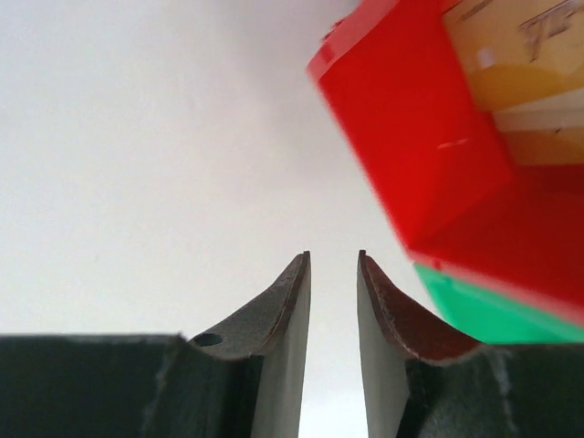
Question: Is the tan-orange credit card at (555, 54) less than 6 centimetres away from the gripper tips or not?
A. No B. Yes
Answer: A

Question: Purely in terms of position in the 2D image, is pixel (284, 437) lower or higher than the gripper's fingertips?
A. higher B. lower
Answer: B

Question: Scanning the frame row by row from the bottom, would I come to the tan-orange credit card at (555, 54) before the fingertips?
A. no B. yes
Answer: A

